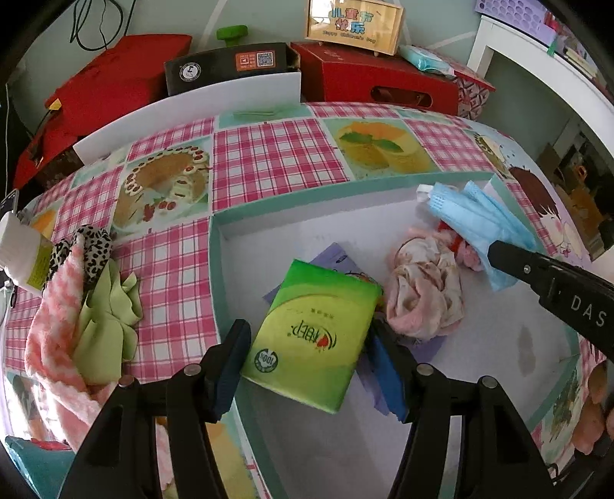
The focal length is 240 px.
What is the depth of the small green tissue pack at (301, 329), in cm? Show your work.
Real span ≈ 4.3 cm
Edges: (266, 316), (360, 351)
Span in the image = √((360 - 266)² + (351 - 316)²) = 100 px
Distance = focal length × real span / span in the image = 240 × 4.3 / 100 = 10.3 cm
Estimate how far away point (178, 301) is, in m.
0.15
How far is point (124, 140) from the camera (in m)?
0.25
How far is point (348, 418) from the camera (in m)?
0.12
